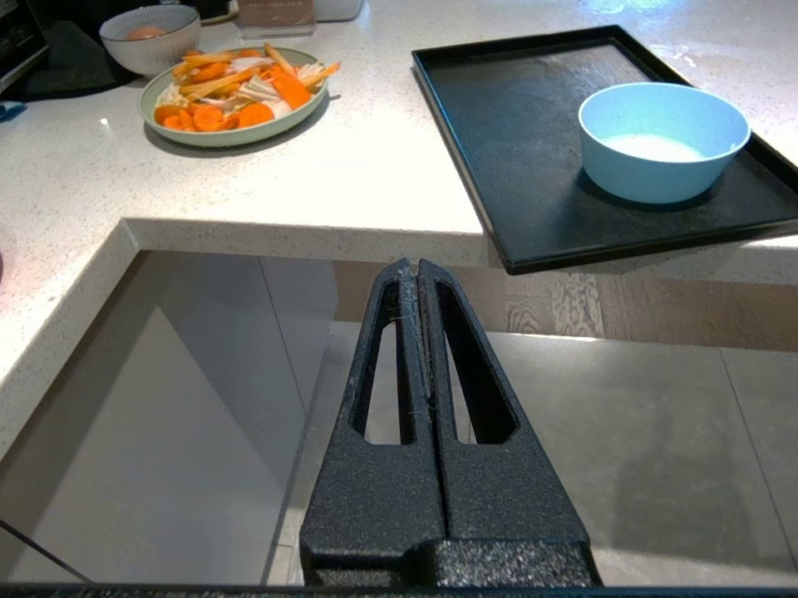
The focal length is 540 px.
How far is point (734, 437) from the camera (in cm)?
114.8
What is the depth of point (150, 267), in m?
0.529
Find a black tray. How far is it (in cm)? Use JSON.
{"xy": [509, 85], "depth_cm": 56.1}
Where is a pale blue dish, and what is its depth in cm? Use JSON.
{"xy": [664, 134], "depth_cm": 45.6}
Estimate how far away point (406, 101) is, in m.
0.566
